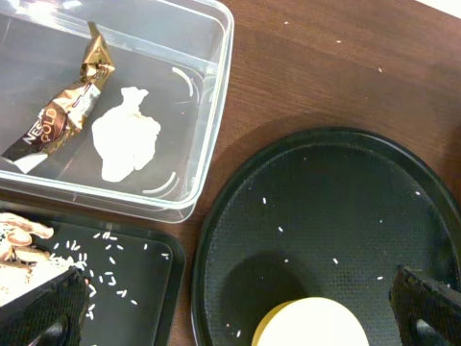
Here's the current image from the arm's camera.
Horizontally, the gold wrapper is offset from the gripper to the left.
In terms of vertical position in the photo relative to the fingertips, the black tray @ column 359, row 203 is further up.
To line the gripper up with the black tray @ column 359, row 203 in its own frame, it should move 0.147 meters to the right and 0.131 meters down.
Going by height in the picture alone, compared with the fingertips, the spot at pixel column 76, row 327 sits lower.
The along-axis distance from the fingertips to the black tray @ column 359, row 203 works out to 0.261 meters.
